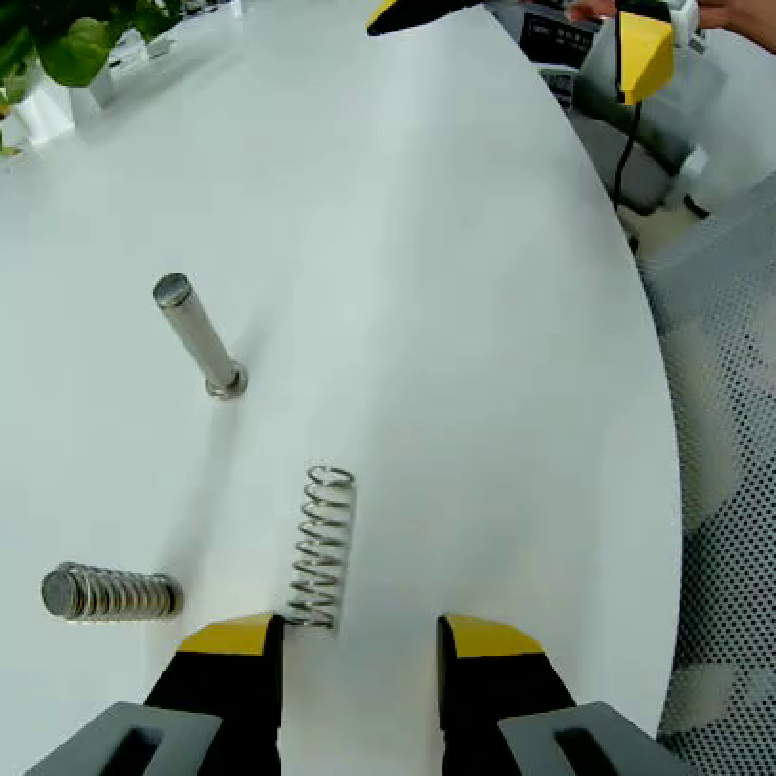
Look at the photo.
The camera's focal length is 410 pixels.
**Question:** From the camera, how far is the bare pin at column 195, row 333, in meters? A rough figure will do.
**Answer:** 0.12 meters, roughly.

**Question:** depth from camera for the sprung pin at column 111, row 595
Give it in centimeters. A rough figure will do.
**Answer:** 8 centimeters.

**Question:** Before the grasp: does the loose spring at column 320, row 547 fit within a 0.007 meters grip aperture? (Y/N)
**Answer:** N

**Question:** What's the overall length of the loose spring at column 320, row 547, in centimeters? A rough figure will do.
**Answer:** close to 5 centimeters

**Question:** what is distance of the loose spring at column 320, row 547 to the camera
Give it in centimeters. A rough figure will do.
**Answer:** Looks like 13 centimeters.

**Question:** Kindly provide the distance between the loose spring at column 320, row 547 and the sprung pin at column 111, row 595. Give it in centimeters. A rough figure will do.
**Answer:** ~7 centimeters

